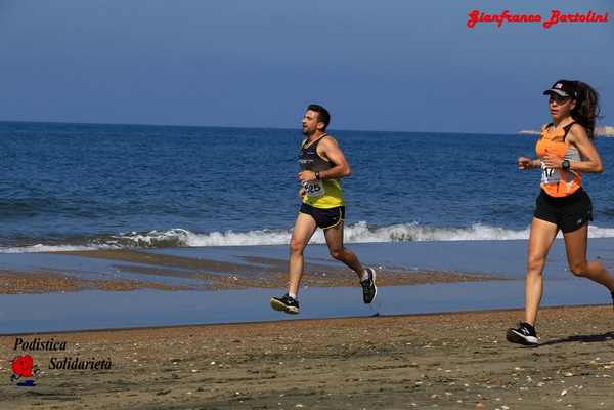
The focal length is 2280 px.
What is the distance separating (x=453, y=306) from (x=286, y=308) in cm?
418

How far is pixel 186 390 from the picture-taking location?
13.3 meters

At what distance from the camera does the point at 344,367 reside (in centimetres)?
1492

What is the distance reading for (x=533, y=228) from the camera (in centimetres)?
1664

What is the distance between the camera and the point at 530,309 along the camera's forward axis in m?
16.8

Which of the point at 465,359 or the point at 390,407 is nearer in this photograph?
the point at 390,407

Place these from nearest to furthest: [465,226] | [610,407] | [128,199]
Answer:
[610,407], [465,226], [128,199]

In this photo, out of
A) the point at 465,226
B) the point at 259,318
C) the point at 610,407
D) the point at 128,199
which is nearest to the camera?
the point at 610,407

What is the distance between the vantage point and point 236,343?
688 inches

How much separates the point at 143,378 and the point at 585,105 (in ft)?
13.9

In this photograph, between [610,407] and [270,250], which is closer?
[610,407]

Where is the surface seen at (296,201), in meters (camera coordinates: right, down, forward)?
(-0.32, -0.11, 68.19)

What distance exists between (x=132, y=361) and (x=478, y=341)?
301cm

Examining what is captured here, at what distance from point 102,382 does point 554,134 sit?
14.2 ft

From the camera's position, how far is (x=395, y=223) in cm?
5366

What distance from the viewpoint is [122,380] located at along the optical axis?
14.1 meters

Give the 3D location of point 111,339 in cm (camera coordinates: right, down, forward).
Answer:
(-158, 109, 1842)

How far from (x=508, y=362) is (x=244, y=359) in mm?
1869

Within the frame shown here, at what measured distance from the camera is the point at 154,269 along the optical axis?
100ft

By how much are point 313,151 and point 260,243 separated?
80.9 ft

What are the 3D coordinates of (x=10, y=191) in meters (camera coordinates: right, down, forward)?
(-8.40, -0.39, 64.69)

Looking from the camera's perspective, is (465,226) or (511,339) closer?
(511,339)

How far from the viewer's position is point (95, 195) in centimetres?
6575
